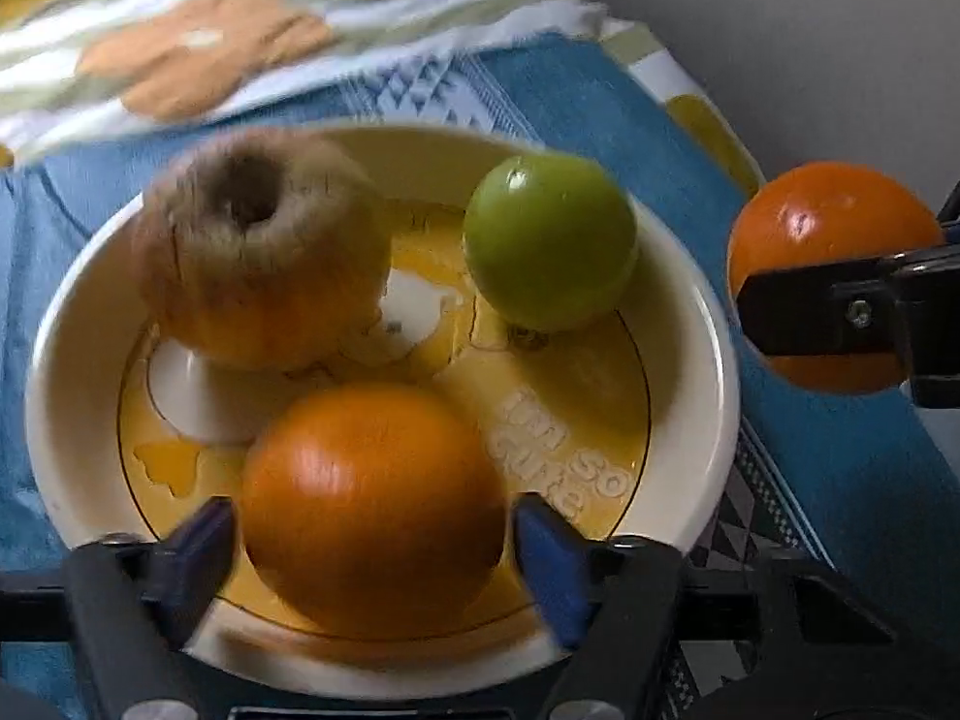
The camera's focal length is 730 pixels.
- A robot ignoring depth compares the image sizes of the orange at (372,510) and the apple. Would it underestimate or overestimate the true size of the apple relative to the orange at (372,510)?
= underestimate
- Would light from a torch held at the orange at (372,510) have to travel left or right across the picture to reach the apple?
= right
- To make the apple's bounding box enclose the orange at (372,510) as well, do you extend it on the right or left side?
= left
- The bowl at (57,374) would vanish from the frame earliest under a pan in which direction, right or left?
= right
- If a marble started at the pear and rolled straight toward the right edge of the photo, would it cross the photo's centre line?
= yes
